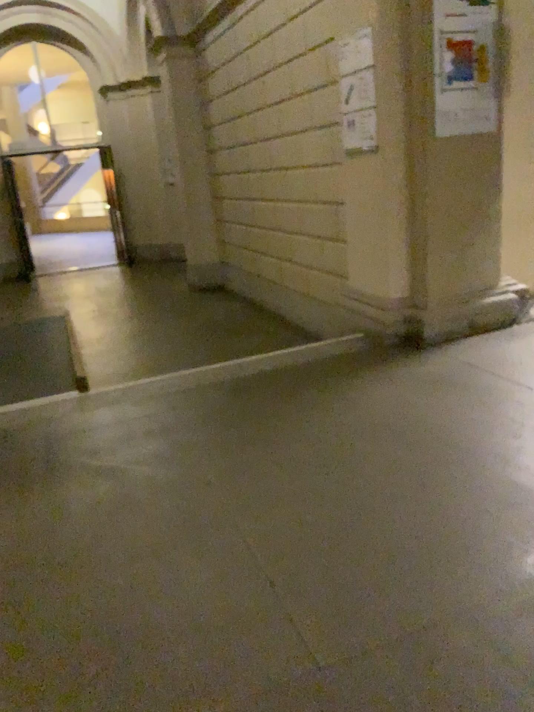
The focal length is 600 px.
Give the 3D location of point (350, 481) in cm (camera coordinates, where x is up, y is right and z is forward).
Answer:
(-49, 31, 221)

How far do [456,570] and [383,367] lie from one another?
173 centimetres

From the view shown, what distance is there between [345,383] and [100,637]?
73.9 inches

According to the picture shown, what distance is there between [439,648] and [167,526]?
982 millimetres

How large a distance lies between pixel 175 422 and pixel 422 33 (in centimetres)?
255

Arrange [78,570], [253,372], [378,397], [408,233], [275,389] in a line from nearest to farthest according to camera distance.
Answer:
[78,570]
[378,397]
[275,389]
[253,372]
[408,233]

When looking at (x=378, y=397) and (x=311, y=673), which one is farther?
(x=378, y=397)

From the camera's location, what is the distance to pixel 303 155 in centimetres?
491

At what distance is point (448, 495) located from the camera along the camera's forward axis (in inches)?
81.1

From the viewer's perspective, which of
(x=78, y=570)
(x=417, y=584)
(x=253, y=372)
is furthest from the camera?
(x=253, y=372)

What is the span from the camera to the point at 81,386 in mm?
3789

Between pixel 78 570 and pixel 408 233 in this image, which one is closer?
pixel 78 570

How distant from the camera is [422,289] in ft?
12.1

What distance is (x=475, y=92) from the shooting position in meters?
3.43

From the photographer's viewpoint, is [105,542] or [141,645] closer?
[141,645]

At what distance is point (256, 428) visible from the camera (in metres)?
2.74

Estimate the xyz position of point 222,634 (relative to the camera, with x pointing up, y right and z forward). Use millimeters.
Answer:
(-742, -112, 1551)

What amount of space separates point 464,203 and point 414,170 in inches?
14.6

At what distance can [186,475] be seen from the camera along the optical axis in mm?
2381

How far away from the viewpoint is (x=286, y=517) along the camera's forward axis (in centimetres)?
203

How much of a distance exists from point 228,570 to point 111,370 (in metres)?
2.64

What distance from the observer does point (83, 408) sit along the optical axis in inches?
124

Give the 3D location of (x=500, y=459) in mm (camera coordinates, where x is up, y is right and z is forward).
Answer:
(-420, 890, 2264)
